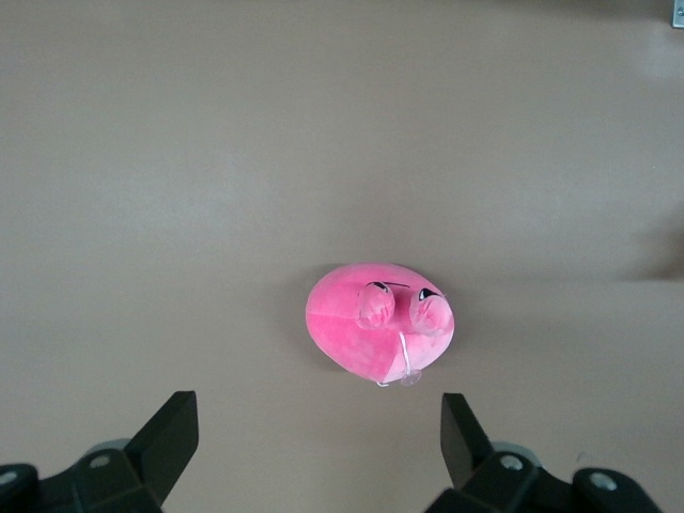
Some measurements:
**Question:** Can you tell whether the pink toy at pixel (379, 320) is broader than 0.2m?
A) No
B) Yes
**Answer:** A

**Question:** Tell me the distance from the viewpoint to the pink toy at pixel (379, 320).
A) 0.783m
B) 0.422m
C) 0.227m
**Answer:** B

